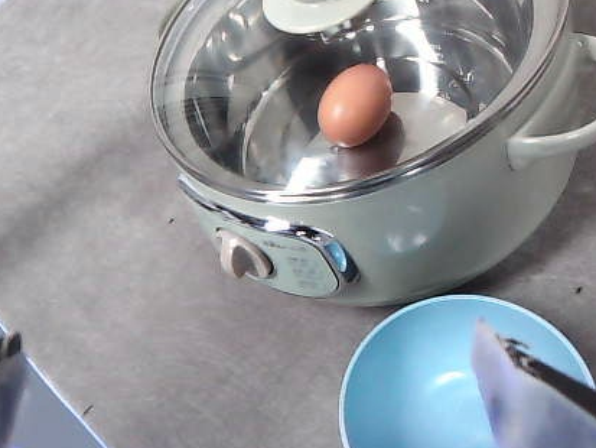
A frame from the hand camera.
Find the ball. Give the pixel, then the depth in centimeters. not in view
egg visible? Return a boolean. true
